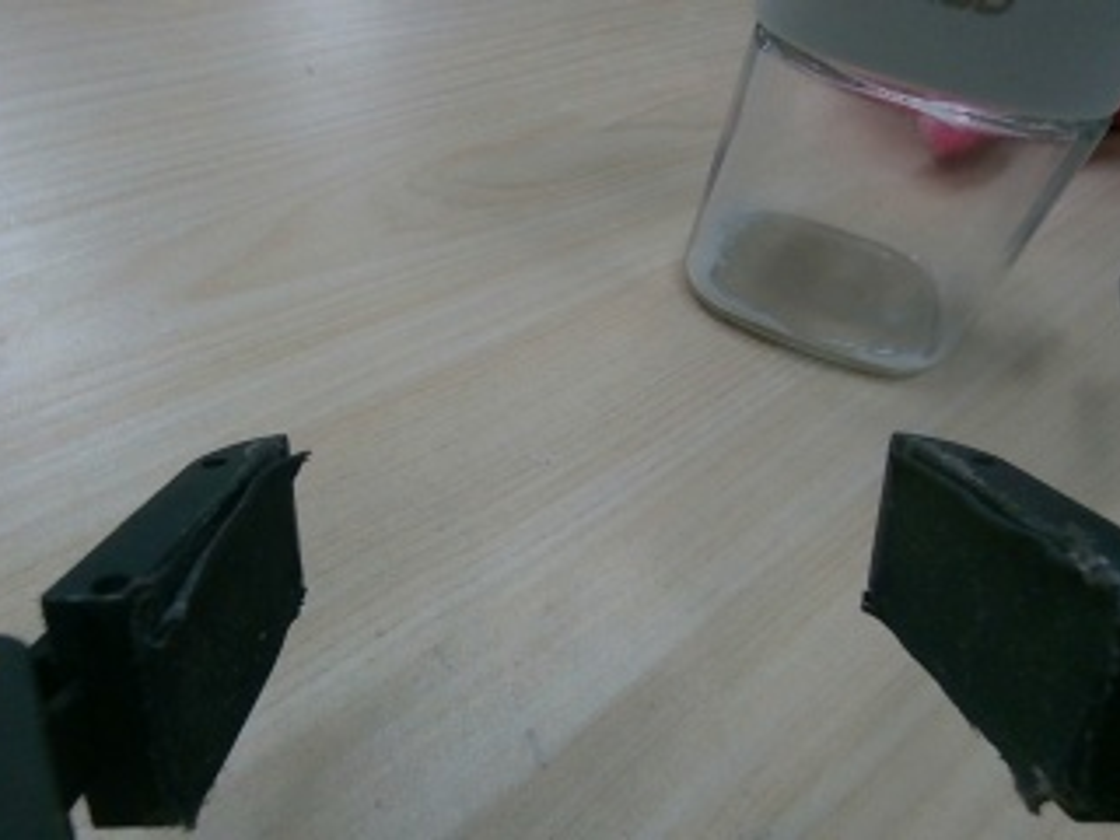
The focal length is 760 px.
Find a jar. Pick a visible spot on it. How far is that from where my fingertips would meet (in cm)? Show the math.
Where the fingertips would meet: pixel (593, 471), depth ≈ 11.4 cm
Jar: pixel (880, 194), depth ≈ 17.6 cm
Ahead = object depth - fingertip depth = 17.6 - 11.4 = 6.2 cm
Right of the fingertips ≈ 7.2 cm
Down from the fingertips ≈ -6.0 cm
Total distance = √(ahead² + right² + down²) = √(6.2² + 7.2² + (-6.0)²) = 11.2 cm
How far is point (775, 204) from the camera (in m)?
0.18
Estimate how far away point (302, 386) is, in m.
0.18
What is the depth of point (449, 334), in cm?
19.5
